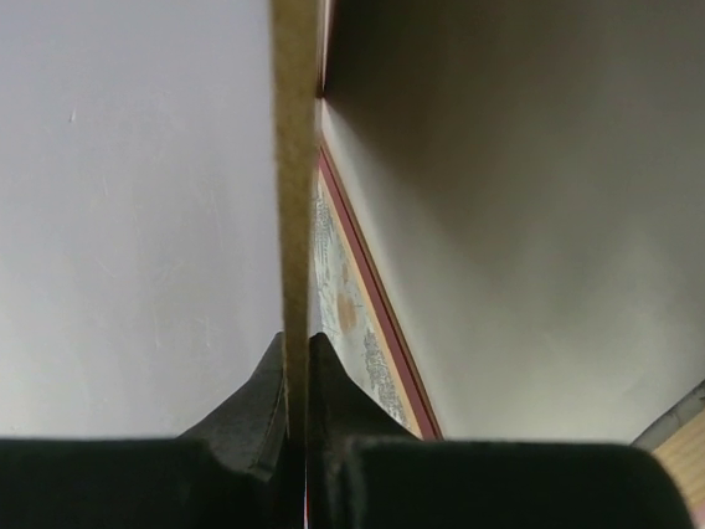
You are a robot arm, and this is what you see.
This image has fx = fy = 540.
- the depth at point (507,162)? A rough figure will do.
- About 231 mm.
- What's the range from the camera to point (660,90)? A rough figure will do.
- About 155 mm.
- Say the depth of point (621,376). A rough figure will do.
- About 182 mm.
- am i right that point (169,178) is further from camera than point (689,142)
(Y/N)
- Y.
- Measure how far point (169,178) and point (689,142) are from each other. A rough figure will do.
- About 619 mm.
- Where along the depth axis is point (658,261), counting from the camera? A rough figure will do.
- About 162 mm.
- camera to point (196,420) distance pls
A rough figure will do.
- About 697 mm.
